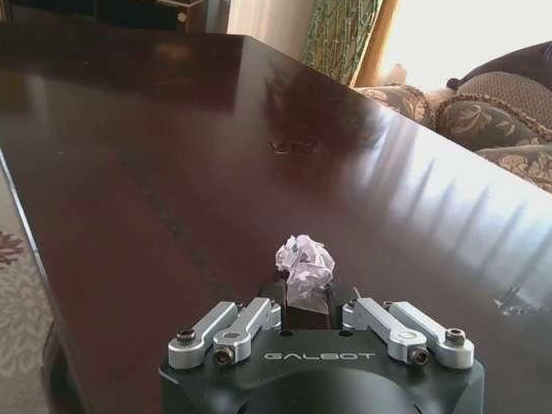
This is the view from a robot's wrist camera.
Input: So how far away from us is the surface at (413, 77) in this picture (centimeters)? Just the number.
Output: 242.4
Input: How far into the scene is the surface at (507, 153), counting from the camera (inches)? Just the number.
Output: 48.3
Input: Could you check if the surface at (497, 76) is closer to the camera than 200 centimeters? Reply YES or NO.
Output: YES
